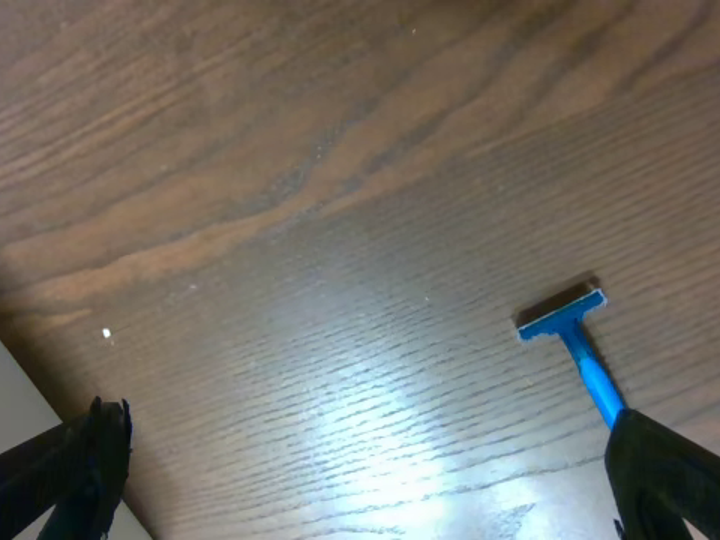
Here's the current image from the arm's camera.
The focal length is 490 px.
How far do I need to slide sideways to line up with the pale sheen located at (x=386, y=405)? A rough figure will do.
Right: 10 mm
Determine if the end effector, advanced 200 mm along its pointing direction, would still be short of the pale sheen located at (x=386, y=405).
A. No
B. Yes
A
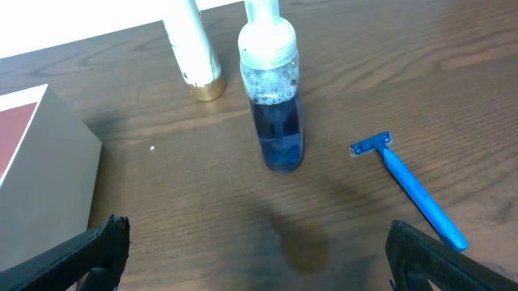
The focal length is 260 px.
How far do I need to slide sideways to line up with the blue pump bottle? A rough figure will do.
Right: 12 mm
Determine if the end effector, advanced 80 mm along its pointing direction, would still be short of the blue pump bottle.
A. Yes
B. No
A
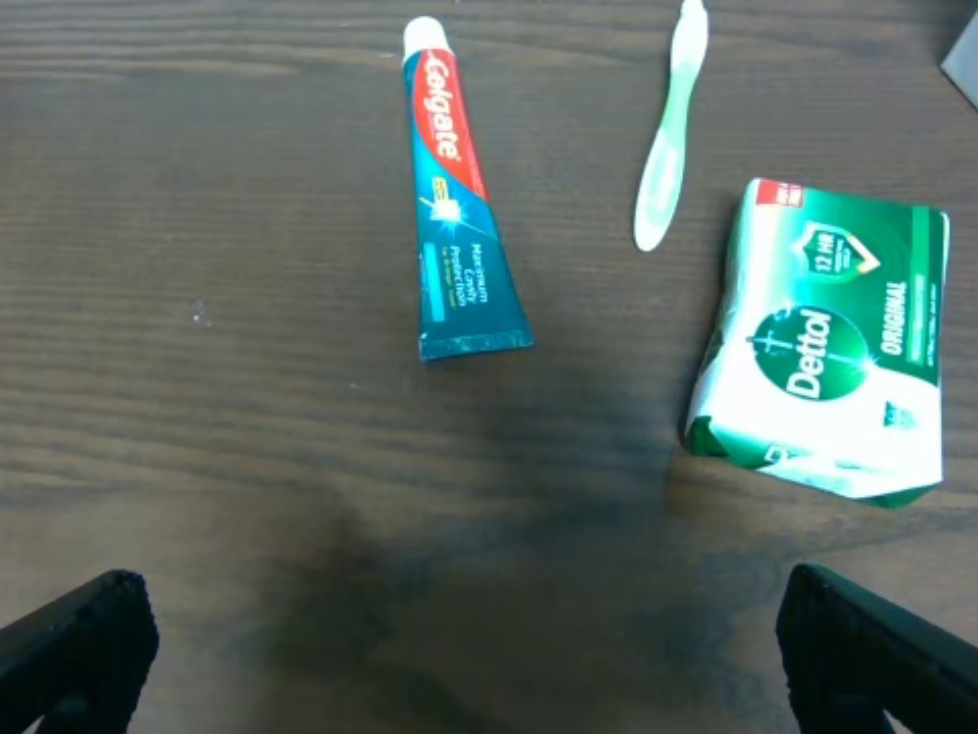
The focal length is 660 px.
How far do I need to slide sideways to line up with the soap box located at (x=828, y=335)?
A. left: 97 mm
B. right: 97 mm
B
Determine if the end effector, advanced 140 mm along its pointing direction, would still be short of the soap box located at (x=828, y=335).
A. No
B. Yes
A
